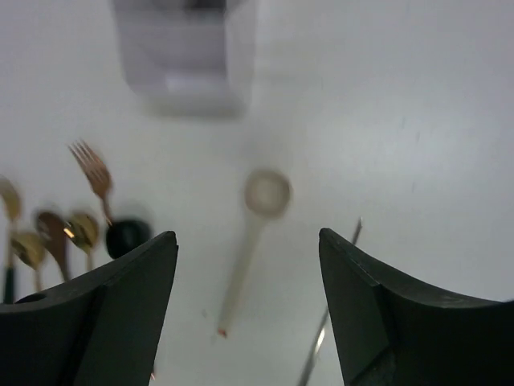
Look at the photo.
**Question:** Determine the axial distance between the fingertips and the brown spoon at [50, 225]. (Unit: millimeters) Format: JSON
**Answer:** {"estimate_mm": 120}

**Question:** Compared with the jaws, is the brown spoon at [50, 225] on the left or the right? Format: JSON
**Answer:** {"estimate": "left"}

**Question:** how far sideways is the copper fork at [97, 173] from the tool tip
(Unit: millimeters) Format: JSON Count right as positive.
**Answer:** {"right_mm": -172}

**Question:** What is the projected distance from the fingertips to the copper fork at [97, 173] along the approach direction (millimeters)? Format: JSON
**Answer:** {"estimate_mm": 162}

